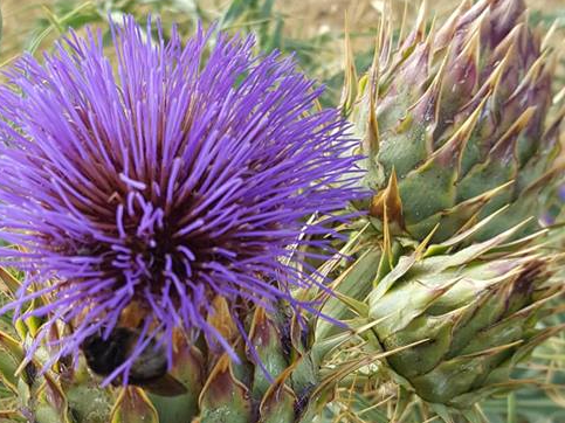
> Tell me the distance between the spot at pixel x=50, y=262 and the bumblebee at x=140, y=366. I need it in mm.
It's about 27 mm.
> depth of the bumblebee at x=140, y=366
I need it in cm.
28.4 cm from the camera.
